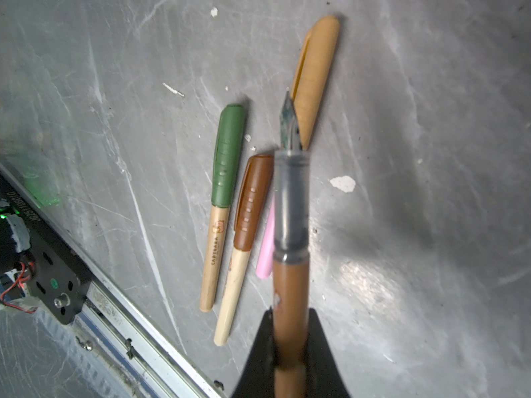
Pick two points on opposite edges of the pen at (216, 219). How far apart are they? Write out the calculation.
True size ≈ 13.7 cm
Edge pixels: (202, 310), (234, 104)
Size in pixels = √((234 - 202)² + (310 - 104)²) = 208 px
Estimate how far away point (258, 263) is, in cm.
14.2
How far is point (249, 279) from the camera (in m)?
0.157
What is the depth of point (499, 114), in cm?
9.8
